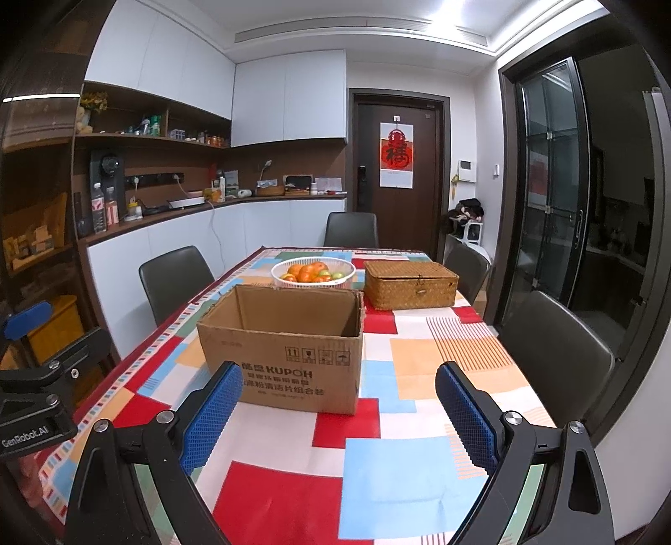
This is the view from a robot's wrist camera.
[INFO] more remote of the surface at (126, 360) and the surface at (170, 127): the surface at (170, 127)
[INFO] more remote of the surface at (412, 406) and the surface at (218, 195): the surface at (218, 195)
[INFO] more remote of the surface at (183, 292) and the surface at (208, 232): the surface at (208, 232)
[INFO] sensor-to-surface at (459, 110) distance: 6.0 ft
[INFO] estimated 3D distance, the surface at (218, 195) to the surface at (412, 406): 6.4 ft
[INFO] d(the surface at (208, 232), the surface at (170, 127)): 3.0 ft
